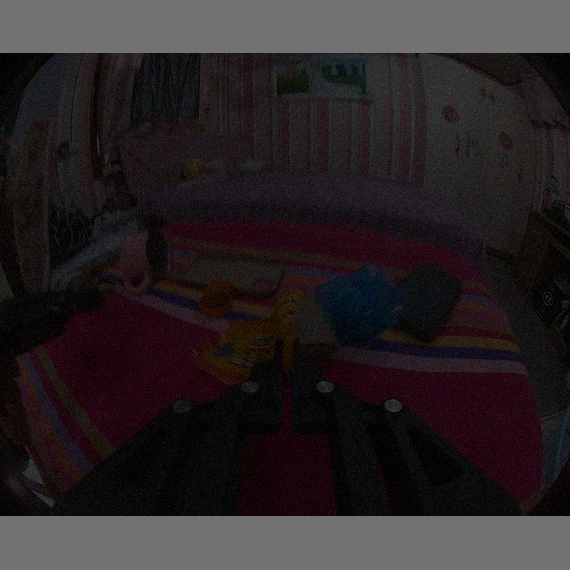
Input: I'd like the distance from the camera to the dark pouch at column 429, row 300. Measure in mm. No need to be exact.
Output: 228 millimeters
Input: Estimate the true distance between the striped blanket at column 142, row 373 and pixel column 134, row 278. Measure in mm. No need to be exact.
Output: 180 millimeters
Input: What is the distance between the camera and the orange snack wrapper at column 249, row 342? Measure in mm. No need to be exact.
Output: 174 millimeters
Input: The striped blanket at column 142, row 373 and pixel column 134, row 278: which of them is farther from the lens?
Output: Pixel column 134, row 278
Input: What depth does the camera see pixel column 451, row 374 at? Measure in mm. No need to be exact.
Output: 156 millimeters
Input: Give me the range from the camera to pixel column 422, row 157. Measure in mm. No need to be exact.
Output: 1690 millimeters
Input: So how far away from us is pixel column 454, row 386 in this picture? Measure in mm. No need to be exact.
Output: 144 millimeters
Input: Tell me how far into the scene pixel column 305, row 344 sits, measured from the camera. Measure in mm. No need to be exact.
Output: 178 millimeters
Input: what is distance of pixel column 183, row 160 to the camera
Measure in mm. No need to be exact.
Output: 1650 millimeters
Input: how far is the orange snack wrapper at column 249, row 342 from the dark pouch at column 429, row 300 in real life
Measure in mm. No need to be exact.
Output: 216 millimeters
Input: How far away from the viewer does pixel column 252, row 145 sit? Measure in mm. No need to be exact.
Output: 2640 millimeters
